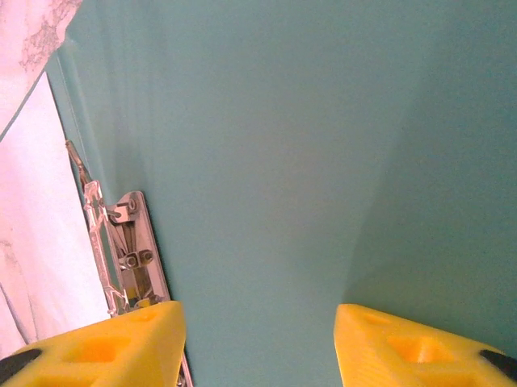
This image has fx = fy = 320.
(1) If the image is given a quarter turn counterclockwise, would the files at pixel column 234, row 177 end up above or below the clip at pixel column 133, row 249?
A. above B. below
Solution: A
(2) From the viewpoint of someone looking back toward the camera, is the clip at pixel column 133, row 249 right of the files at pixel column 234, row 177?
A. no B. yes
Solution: B
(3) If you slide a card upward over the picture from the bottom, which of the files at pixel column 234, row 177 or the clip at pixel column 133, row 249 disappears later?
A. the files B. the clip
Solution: A
